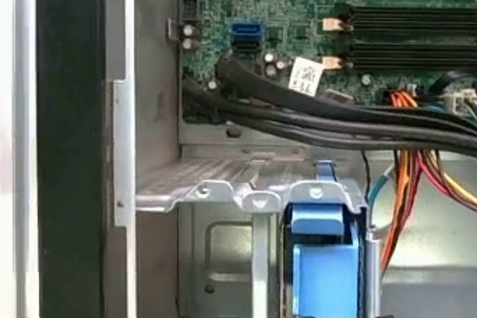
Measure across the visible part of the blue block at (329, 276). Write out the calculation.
Real size ≈ 2.1 cm
Edges: (293, 276), (359, 276)
Size in pixels = 359 − 293 = 66 px
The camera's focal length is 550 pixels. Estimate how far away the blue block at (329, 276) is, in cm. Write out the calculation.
Distance from the camera = focal length × real size ÷ size in pixels = 550 × 2.1 ÷ 66 = 17.5 cm
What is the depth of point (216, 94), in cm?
30.1
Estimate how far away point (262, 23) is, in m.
0.313
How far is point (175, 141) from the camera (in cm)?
31.3
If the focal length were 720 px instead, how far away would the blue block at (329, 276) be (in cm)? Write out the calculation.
Distance from the camera = focal length × real size ÷ size in pixels = 720 × 2.1 ÷ 66 = 22.9 cm
